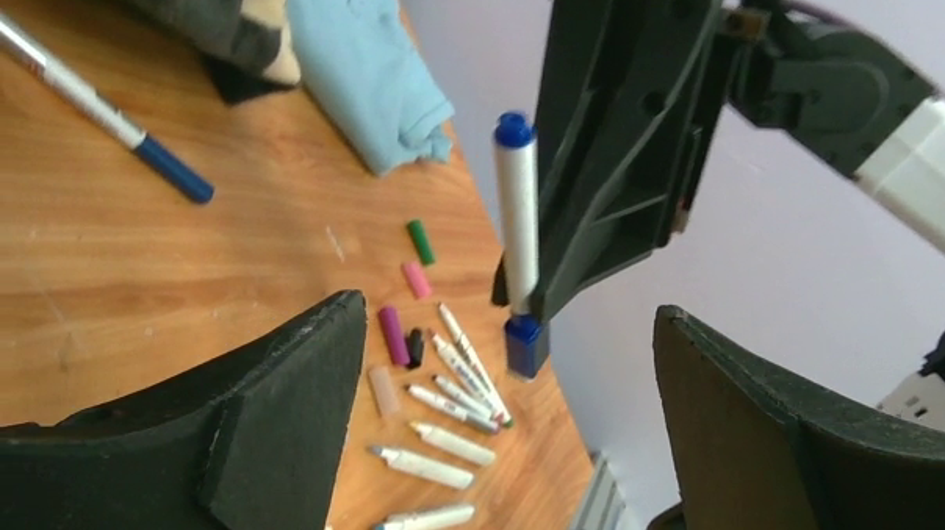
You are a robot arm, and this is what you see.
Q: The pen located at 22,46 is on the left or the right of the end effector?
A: left
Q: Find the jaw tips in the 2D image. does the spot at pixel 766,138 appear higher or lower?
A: higher
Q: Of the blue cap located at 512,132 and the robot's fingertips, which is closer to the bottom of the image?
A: the robot's fingertips
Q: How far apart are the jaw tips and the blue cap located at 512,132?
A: 1.7 in
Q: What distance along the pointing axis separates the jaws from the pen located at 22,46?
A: 5.2 in
